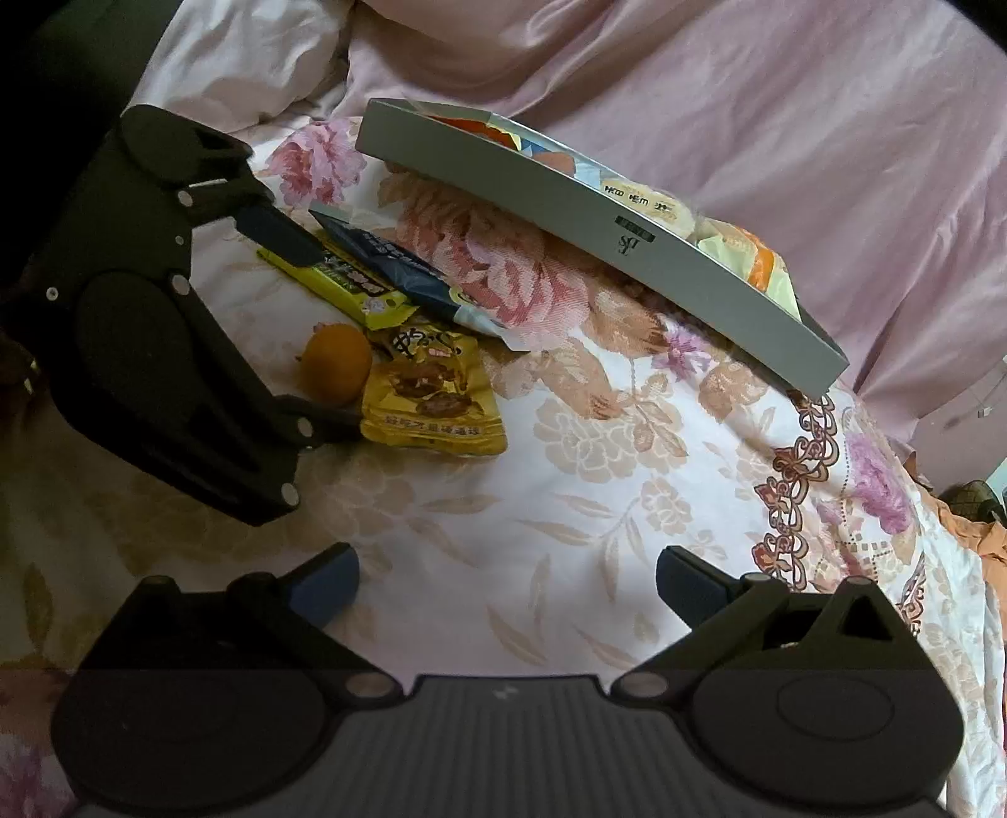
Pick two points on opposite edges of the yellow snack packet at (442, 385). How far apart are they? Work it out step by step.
Real span: about 5.8 cm
Endpoints: (368, 379), (491, 390)
Span in the image = sqrt((491 - 368)^2 + (390 - 379)^2) = 123 px
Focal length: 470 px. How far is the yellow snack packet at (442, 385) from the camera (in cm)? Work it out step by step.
Depth = focal length * real span / span in the image = 470 * 5.8 / 123 = 22.2 cm
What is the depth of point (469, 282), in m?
0.29
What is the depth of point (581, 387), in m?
0.27
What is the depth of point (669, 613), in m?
0.19
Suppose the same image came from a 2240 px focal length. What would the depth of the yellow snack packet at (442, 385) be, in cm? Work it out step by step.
Depth = focal length * real span / span in the image = 2240 * 5.8 / 123 = 105.6 cm
